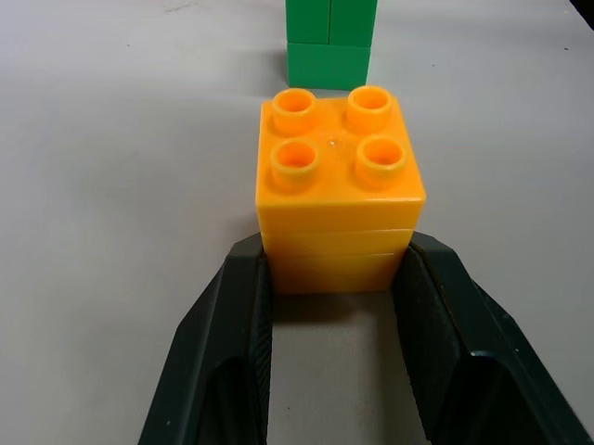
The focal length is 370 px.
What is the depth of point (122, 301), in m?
0.102
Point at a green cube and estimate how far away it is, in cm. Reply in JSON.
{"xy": [331, 42], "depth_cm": 14.1}
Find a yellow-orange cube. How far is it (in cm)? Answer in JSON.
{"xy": [339, 185], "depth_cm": 7.4}
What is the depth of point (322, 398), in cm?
8.5
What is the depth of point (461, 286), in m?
0.069
